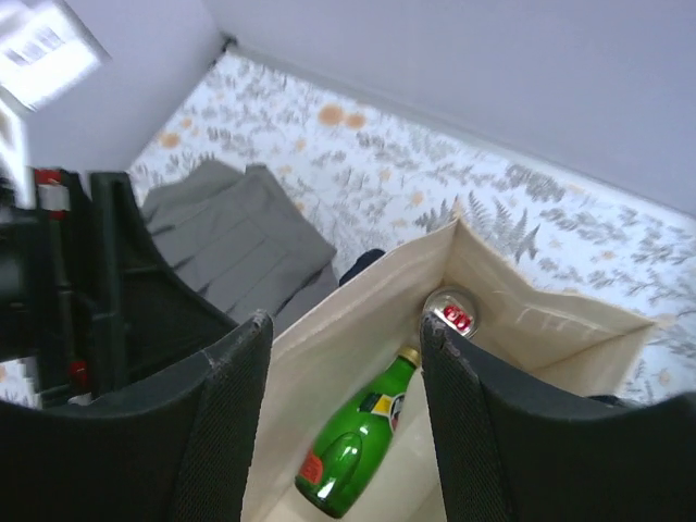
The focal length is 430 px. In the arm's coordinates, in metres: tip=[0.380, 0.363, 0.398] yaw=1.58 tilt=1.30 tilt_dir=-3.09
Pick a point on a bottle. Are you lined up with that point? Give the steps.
Bottle: at (362, 451)
Spot straight below the gripper: (392, 413)
Offset right in the picture: about -0.029 m
Offset up in the picture: about -0.037 m
Picture right, in the arm's axes = (cos(yaw), sin(yaw)) = (cos(1.58), sin(1.58)) = (-0.009, 1.000)
Picture up, in the arm's axes = (-sin(yaw), cos(yaw)) = (-1.000, -0.009)
Move = offset right * picture right + offset up * picture up = -0.029 * (-0.009, 1.000) + (-0.037) * (-1.000, -0.009) = (0.037, -0.029) m
Goal = tip + move = (0.380, 0.363) + (0.037, -0.029) = (0.417, 0.334) m
Distance to move = sqrt(0.037^2 + (-0.029)^2) = 0.047 m
Lined up (within 0.02 m)? 0.047 >= 0.02, so no
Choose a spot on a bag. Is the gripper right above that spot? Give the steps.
Bag: at (511, 310)
Spot straight below the gripper: (392, 413)
Offset right in the picture: about 0.094 m
Offset up in the picture: about 0.052 m
Picture right, in the arm's axes = (cos(yaw), sin(yaw)) = (cos(1.58), sin(1.58)) = (-0.009, 1.000)
Picture up, in the arm's axes = (-sin(yaw), cos(yaw)) = (-1.000, -0.009)
Move = offset right * picture right + offset up * picture up = 0.094 * (-0.009, 1.000) + 0.052 * (-1.000, -0.009) = (-0.053, 0.094) m
Goal = tip + move = (0.380, 0.363) + (-0.053, 0.094) = (0.327, 0.457) m
Distance to move = sqrt((-0.053)^2 + 0.094^2) = 0.108 m
Lined up (within 0.02 m)? 0.108 >= 0.02, so no
